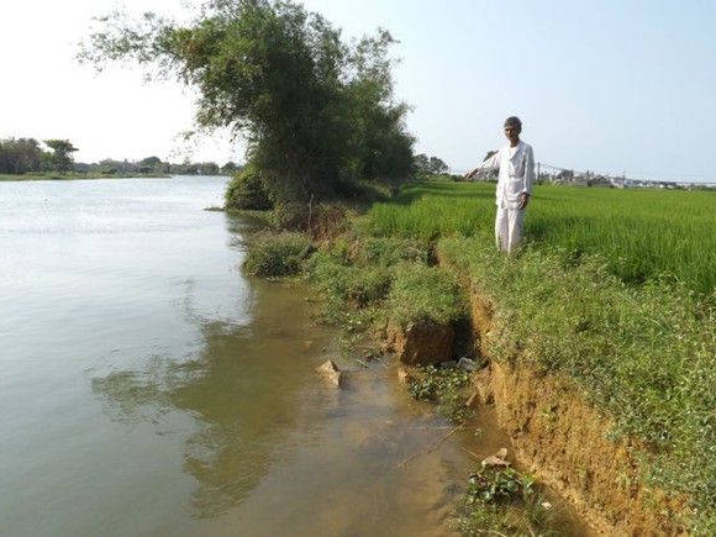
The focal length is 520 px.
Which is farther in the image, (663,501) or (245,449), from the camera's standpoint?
(245,449)

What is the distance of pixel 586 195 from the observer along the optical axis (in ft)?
63.2

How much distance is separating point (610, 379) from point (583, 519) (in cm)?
84

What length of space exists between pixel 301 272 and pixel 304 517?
753cm

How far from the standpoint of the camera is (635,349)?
3.09 meters

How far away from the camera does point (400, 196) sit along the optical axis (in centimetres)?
2069

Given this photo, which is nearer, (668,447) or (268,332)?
(668,447)

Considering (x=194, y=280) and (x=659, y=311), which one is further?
(x=194, y=280)

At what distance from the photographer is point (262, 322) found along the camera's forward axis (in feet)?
24.2

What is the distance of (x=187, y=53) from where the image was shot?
605 inches

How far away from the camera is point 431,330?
5.68 meters

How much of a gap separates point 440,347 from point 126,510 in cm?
350

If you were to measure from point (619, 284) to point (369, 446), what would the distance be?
8.42ft

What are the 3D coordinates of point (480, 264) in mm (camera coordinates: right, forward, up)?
(1378, 5918, 42)

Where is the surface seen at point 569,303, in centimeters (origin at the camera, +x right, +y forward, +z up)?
(159, 398, -26)

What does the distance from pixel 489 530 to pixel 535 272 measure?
2.49 m

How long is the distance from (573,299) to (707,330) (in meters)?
1.19

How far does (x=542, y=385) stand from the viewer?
12.1ft

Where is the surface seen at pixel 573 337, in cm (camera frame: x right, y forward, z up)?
(143, 351, -46)

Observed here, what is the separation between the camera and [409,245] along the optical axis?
8.85 metres

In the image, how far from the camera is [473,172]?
686cm

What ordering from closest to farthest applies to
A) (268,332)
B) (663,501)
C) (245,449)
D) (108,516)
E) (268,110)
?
(663,501) → (108,516) → (245,449) → (268,332) → (268,110)

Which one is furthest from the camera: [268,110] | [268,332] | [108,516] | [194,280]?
[268,110]
